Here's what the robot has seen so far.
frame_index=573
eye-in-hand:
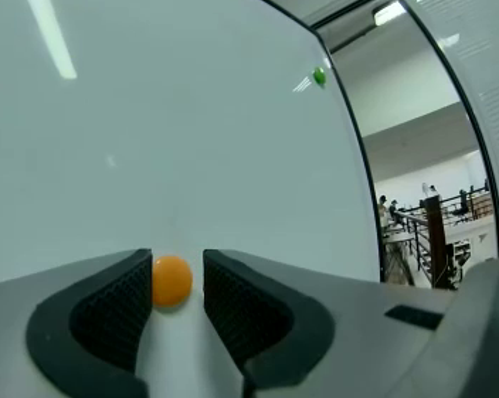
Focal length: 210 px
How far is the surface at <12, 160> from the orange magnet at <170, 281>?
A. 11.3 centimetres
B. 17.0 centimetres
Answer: A
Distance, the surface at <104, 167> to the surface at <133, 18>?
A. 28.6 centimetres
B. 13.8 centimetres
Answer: B
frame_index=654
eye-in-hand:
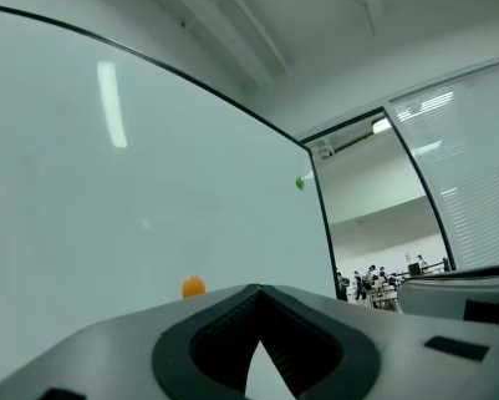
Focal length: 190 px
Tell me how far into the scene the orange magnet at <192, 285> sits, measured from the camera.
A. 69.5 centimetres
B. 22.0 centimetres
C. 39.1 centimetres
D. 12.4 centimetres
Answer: B
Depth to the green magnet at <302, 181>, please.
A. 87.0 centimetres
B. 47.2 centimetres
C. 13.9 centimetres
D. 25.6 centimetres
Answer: B
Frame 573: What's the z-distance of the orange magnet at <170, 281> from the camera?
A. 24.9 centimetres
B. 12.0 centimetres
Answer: B
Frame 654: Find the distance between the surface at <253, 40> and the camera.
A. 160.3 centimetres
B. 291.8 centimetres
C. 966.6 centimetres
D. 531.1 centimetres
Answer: A
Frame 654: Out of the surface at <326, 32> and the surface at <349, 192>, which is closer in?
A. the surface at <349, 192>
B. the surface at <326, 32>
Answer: B
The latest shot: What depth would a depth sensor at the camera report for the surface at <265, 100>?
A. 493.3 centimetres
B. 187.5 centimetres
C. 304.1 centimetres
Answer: B
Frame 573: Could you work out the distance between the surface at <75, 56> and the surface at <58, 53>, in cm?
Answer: 1.2 centimetres
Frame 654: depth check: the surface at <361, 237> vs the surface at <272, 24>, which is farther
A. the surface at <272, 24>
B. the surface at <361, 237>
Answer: B
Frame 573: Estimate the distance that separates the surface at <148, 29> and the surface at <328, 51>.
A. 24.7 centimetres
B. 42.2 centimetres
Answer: B
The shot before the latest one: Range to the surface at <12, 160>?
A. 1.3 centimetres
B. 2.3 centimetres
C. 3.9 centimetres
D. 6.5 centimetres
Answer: D
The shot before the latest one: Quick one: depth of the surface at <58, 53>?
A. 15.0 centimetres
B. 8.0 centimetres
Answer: B
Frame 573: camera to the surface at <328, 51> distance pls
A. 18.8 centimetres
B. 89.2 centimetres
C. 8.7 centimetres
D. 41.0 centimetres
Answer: D
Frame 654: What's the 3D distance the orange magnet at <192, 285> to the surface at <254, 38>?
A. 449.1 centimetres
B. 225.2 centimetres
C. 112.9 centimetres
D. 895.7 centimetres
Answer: B
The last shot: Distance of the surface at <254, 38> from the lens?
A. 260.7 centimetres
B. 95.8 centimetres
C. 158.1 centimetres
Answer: C
